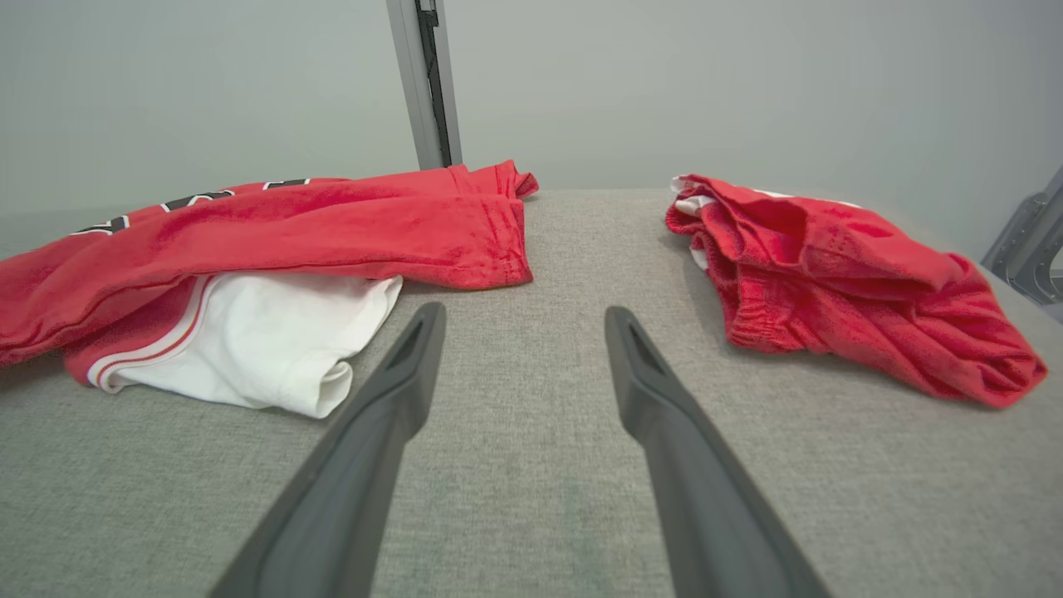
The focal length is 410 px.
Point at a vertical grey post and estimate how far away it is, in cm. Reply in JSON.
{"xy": [426, 105], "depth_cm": 61.0}
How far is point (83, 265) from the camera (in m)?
0.203
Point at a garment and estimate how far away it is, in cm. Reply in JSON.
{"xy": [832, 287], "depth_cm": 17.4}
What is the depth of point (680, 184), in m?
0.284
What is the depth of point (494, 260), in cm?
23.7
